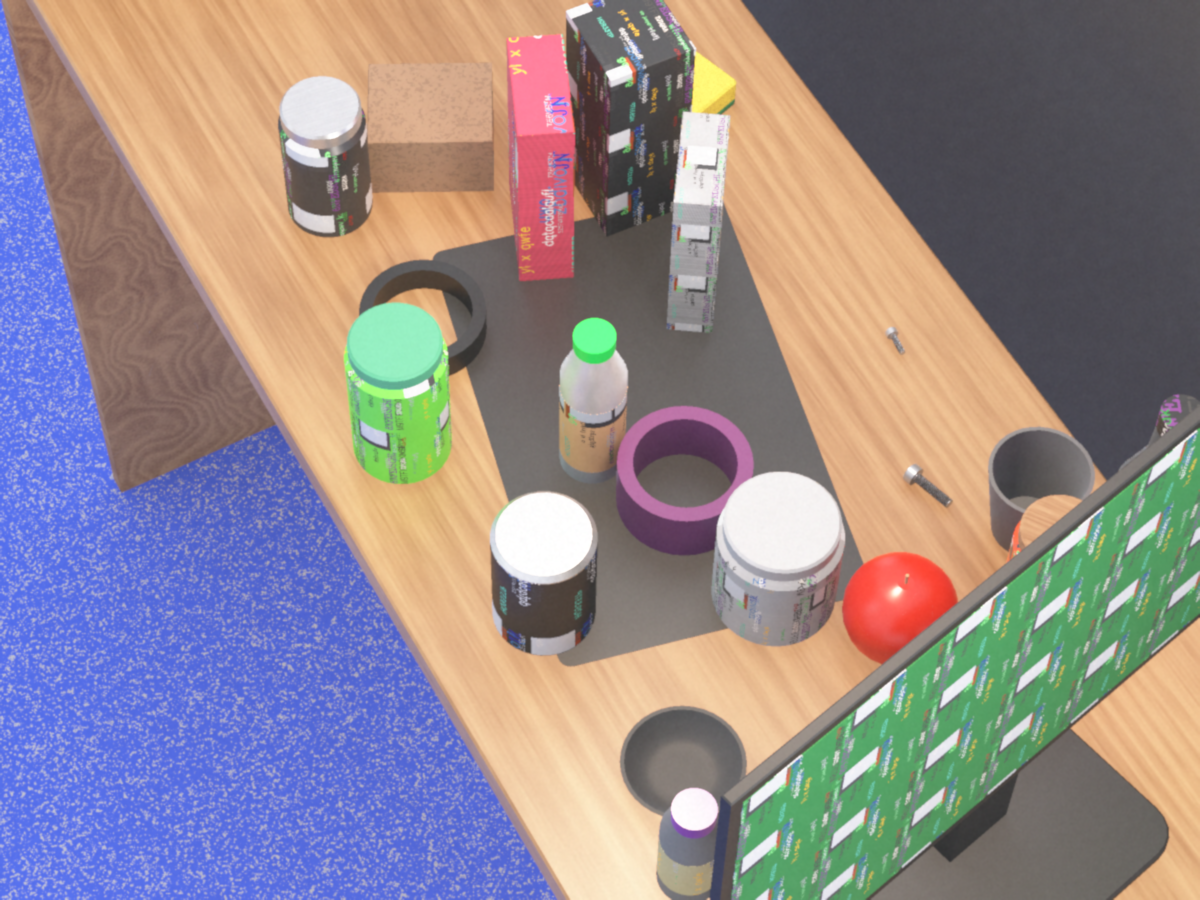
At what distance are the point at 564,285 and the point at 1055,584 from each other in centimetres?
67.9

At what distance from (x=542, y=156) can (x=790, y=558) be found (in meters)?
0.358

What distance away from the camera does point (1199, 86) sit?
2280 mm

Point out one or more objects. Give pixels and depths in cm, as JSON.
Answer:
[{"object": "bowl", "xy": [680, 756], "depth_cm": 203.8}, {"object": "bolt", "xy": [894, 338], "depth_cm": 222.9}]

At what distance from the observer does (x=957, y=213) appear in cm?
277.5

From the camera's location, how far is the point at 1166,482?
1.700m

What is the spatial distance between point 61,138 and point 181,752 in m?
0.673

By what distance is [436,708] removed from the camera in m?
2.996

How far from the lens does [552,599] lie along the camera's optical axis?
79.26 inches

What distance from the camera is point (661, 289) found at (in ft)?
7.412

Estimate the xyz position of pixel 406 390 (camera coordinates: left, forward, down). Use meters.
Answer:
(0.136, 2.058, -0.042)

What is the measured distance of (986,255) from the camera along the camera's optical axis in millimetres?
2756

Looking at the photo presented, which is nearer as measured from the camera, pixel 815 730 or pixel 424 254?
pixel 815 730

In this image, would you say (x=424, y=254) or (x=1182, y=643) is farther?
(x=424, y=254)

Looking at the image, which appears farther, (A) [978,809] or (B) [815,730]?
(A) [978,809]

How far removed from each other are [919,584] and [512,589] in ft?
0.927

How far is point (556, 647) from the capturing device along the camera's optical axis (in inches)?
81.56

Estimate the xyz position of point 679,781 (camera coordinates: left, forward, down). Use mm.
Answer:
(-55, 2028, 229)
